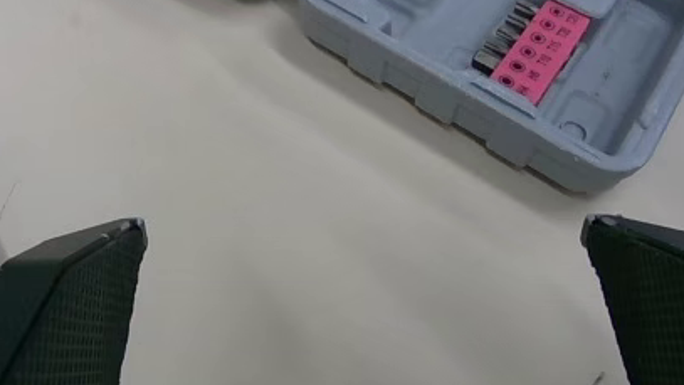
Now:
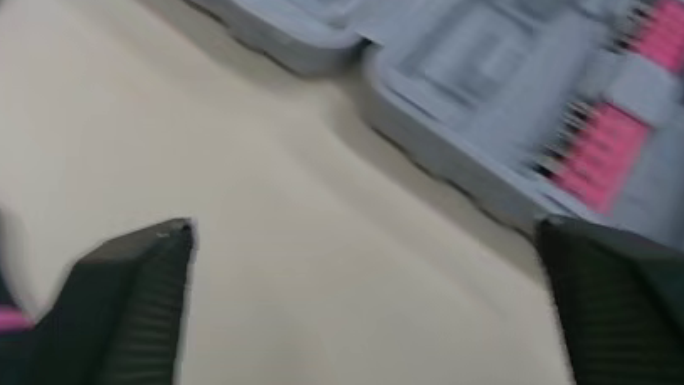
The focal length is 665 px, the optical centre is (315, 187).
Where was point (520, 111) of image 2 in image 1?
[461, 15]
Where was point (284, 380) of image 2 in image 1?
[214, 271]
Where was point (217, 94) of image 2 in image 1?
[160, 20]
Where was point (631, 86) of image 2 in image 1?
out of view
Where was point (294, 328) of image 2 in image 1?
[226, 225]
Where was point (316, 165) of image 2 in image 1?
[254, 78]
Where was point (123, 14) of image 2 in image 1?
out of view
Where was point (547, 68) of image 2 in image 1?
out of view
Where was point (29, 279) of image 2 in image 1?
out of view
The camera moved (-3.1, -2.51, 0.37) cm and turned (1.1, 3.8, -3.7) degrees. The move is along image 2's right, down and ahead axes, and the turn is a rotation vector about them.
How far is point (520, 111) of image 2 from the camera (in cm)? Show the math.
In image 1: (461, 15)
Lens distortion: small
Without the rotation = (461, 15) rotated by (-1.1, -3.8, 3.7) degrees = (425, 39)
Disparity in x = 425 - 520 = -95 px
Pixels from centre = 425 - 315 = 110 px
Depth = (focal length × move right - pixels from centre × move ahead) / disparity = (665 × (-3.1) - 110 × 0.37) / (-95) = (-2061.5 - 40.7) / (-95) = -2102.2 / (-95) = 22.1 cm
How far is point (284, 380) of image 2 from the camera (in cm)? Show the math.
In image 1: (214, 271)
Lens distortion: small
Without the rotation = (214, 271) rotated by (-1.1, -3.8, 3.7) degrees = (162, 277)
Disparity in x = 162 - 284 = -122 px
Pixels from centre = 162 - 315 = -153 px
Depth = (focal length × move right - pixels from centre × move ahead) / disparity = (665 × (-3.1) - (-153) × 0.37) / (-122) = (-2061.5 - (-56.61)) / (-122) = -2004.89 / (-122) = 16.4 cm
